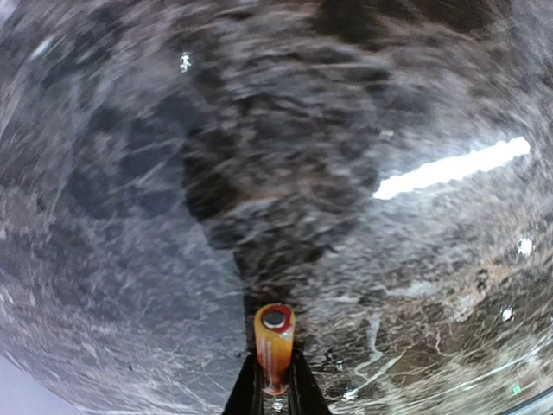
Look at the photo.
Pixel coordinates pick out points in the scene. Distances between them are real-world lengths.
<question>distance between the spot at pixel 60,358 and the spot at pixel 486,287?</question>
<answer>0.190 m.</answer>
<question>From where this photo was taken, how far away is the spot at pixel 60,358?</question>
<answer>0.115 m.</answer>
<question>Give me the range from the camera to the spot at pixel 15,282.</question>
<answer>0.080 m.</answer>
